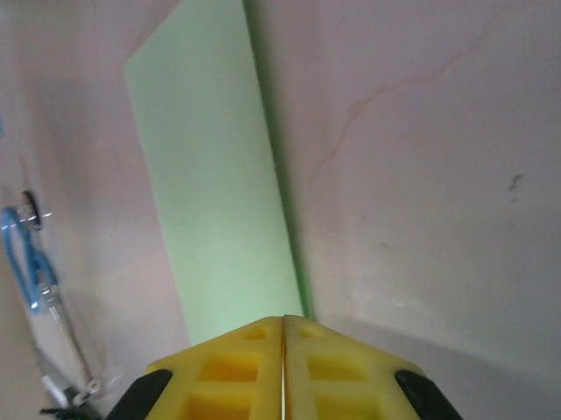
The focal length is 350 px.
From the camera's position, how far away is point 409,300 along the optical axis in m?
0.099

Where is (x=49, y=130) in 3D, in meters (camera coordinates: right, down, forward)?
(-0.185, -0.064, 0.276)

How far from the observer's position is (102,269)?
27.0 cm

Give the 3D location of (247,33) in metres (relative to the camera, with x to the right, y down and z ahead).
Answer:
(-0.010, -0.059, 0.114)

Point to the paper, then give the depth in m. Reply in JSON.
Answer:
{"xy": [215, 175], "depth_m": 0.145}

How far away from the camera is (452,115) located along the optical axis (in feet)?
0.261

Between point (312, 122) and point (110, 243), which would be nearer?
point (312, 122)

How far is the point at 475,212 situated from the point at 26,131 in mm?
378

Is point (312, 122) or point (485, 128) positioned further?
point (312, 122)

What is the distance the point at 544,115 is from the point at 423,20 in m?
0.033

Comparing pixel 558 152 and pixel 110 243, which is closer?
pixel 558 152

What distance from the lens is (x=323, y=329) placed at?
81 mm

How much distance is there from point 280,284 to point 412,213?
61mm

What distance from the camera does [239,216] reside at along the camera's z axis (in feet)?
0.461

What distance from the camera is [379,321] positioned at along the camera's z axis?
0.107 m

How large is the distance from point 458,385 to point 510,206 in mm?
53

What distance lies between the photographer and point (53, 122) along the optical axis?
0.873ft

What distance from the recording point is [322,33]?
0.316 feet
